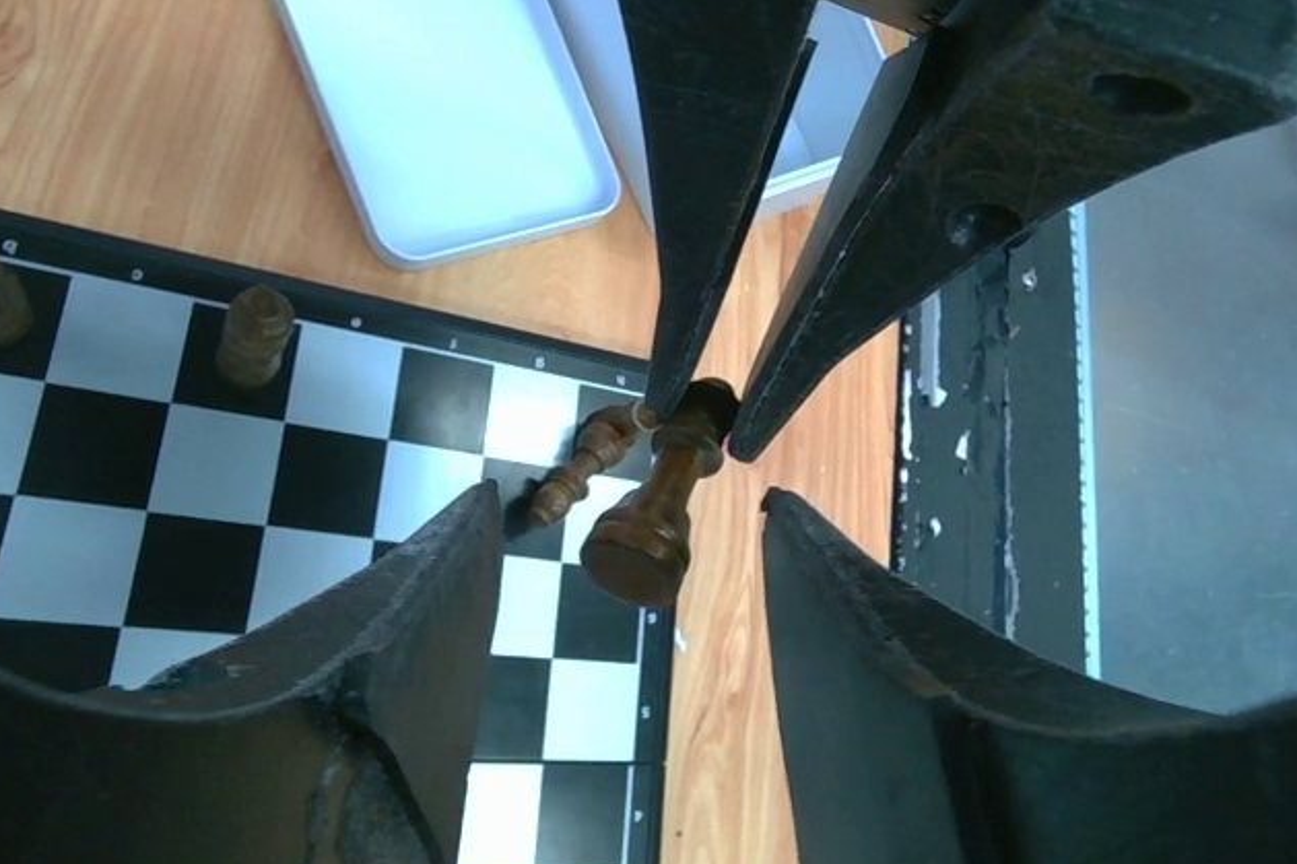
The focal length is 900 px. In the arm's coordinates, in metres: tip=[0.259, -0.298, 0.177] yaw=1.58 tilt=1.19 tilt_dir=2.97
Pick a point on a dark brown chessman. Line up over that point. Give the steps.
Dark brown chessman: pixel (640, 539)
Where the gripper would land: (632, 506)
Gap right in the picture: about -0.001 m
Gap up in the picture: about -0.006 m
Picture right, in the arm's axes = (cos(yaw), sin(yaw)) = (cos(1.58), sin(1.58)) = (-0.009, 1.000)
Picture up, in the arm's axes = (-sin(yaw), cos(yaw)) = (-1.000, -0.009)
Move = gap right * picture right + gap up * picture up = -0.001 * (-0.009, 1.000) + (-0.006) * (-1.000, -0.009) = (0.006, -0.001) m
Target = tip + move = (0.259, -0.298) + (0.006, -0.001) = (0.265, -0.299) m
Length of the move = sqrt(0.006^2 + (-0.001)^2) = 0.006 m
Lined up to begin with (within 0.02 m)? 0.006 < 0.02, so yes
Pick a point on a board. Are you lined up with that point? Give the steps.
Board: pixel (56, 512)
Where the gripper would land: (632, 506)
Gap right in the picture: about -0.104 m
Gap up in the picture: about 0.010 m
Picture right, in the arm's axes = (cos(yaw), sin(yaw)) = (cos(1.58), sin(1.58)) = (-0.009, 1.000)
Picture up, in the arm's axes = (-sin(yaw), cos(yaw)) = (-1.000, -0.009)
Move = gap right * picture right + gap up * picture up = -0.104 * (-0.009, 1.000) + 0.010 * (-1.000, -0.009) = (-0.009, -0.104) m
Target = tip + move = (0.259, -0.298) + (-0.009, -0.104) = (0.250, -0.402) m
Length of the move = sqrt((-0.009)^2 + (-0.104)^2) = 0.104 m
Lined up (within 0.02 m)? 0.104 >= 0.02, so no
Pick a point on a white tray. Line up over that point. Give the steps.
White tray: pixel (434, 54)
Where the gripper would land: (632, 506)
Gap right in the picture: about -0.012 m
Gap up in the picture: about 0.190 m
Picture right, in the arm's axes = (cos(yaw), sin(yaw)) = (cos(1.58), sin(1.58)) = (-0.009, 1.000)
Picture up, in the arm's axes = (-sin(yaw), cos(yaw)) = (-1.000, -0.009)
Move = gap right * picture right + gap up * picture up = -0.012 * (-0.009, 1.000) + 0.190 * (-1.000, -0.009) = (-0.190, -0.014) m
Target = tip + move = (0.259, -0.298) + (-0.190, -0.014) = (0.069, -0.312) m
Length of the move = sqrt((-0.190)^2 + (-0.014)^2) = 0.191 m
Lined up to begin with (within 0.02 m)? 0.191 >= 0.02, so no
